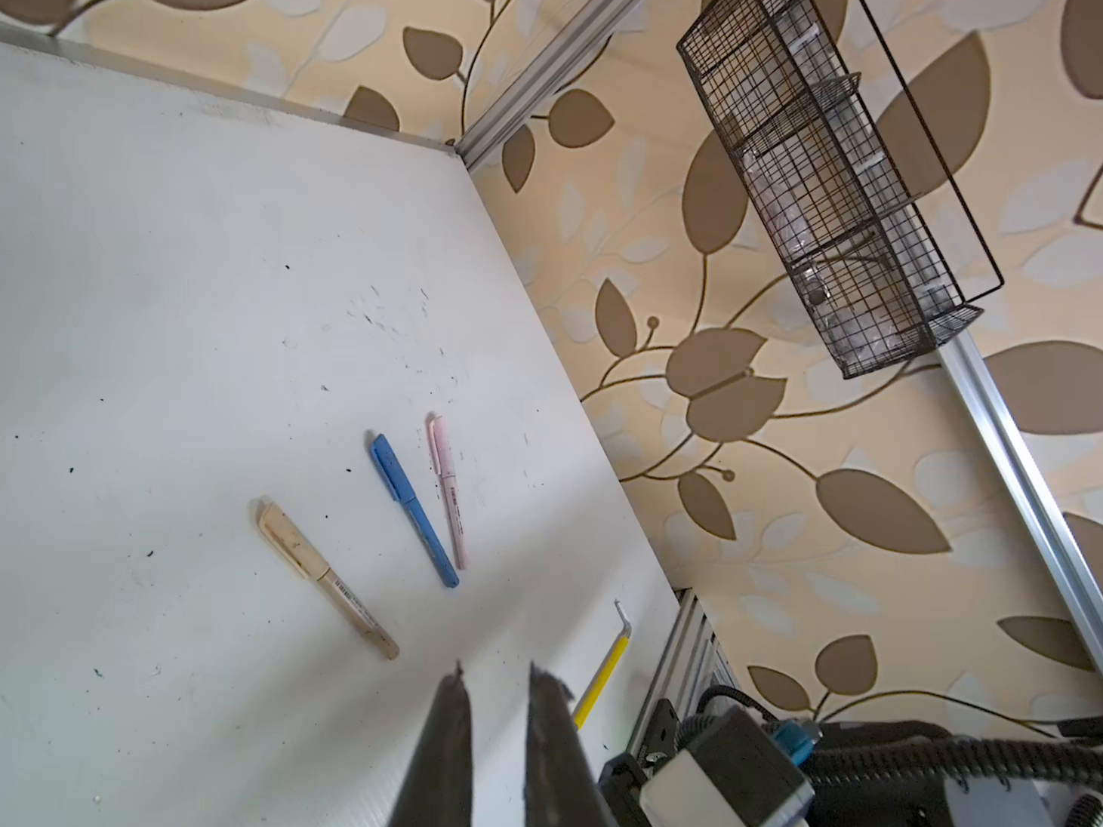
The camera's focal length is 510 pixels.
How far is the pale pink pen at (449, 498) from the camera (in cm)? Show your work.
True span ≈ 13.6 cm
Endpoints: (433, 416), (464, 568)
Span in the image = sqrt((464 - 433)^2 + (568 - 416)^2) = 155 px
Depth = focal length * true span / span in the image = 510 * 13.6 / 155 = 44.7 cm
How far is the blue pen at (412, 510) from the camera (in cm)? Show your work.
True span ≈ 13.4 cm
Endpoints: (374, 439), (452, 586)
Span in the image = sqrt((452 - 374)^2 + (586 - 439)^2) = 166 px
Depth = focal length * true span / span in the image = 510 * 13.4 / 166 = 41.2 cm
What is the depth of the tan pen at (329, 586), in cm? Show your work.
True span ≈ 13.6 cm
Endpoints: (261, 510), (394, 658)
Span in the image = sqrt((394 - 261)^2 + (658 - 510)^2) = 199 px
Depth = focal length * true span / span in the image = 510 * 13.6 / 199 = 34.9 cm
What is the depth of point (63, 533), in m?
0.261
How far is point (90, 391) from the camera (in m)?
0.293
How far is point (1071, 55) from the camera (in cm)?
46.4
